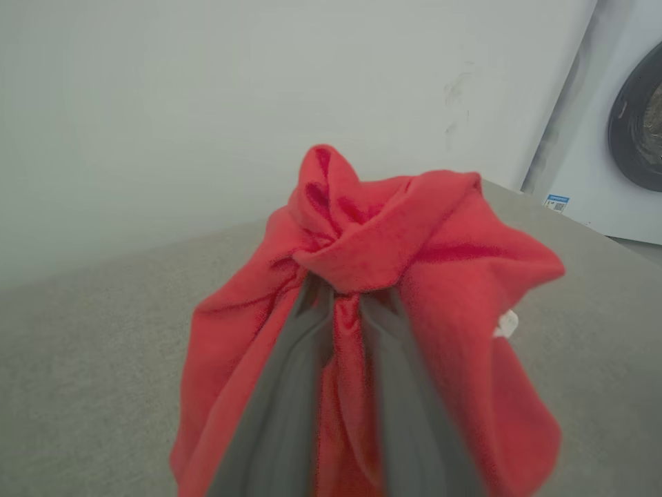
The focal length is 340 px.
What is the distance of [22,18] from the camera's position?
338mm

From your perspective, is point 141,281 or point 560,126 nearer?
point 141,281

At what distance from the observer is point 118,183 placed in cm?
46.8

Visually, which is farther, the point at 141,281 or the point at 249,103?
the point at 249,103

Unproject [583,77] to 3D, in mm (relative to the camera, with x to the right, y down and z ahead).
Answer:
(787, -536, 950)

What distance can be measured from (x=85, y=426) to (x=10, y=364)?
0.296ft

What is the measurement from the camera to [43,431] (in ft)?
0.71

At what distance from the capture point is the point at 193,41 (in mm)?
426

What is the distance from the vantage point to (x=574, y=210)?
114.7cm

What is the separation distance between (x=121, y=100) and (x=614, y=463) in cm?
59.8

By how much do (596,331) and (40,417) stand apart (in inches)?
17.93

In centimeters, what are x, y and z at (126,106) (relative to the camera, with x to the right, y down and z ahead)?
(-25.2, -17.5, 42.7)

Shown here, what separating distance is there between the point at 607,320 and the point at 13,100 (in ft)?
2.21

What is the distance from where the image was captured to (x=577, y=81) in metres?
0.97

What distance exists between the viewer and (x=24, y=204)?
42.5cm

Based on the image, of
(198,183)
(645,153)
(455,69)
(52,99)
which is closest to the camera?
(52,99)

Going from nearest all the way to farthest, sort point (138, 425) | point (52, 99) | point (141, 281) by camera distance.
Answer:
point (138, 425), point (141, 281), point (52, 99)

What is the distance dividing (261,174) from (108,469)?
0.45 m

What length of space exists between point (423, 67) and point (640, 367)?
1.974 feet

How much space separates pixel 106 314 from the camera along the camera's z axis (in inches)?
11.72

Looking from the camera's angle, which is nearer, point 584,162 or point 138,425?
point 138,425

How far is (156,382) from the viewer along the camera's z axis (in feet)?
0.81

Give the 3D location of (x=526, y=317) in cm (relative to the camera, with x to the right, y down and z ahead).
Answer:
(18.9, 6.8, 31.2)
